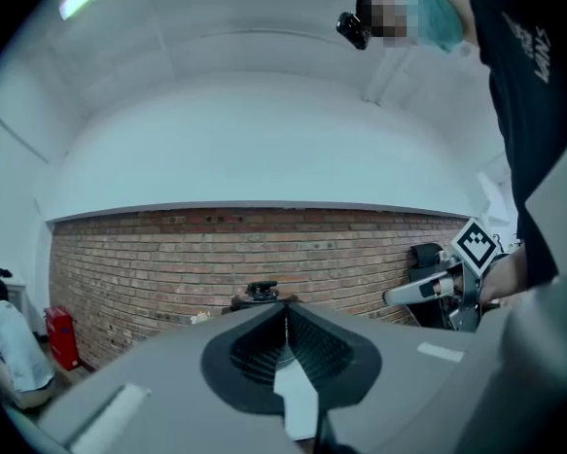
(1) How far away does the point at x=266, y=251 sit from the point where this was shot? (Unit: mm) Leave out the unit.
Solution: 814
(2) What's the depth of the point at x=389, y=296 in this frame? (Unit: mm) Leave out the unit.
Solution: 172
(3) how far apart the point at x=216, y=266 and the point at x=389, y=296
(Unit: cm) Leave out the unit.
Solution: 79.6
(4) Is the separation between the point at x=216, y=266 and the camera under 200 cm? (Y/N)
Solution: Y
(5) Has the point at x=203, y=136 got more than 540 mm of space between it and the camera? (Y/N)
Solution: Y
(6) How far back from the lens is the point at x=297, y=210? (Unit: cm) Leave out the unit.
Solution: 90.4
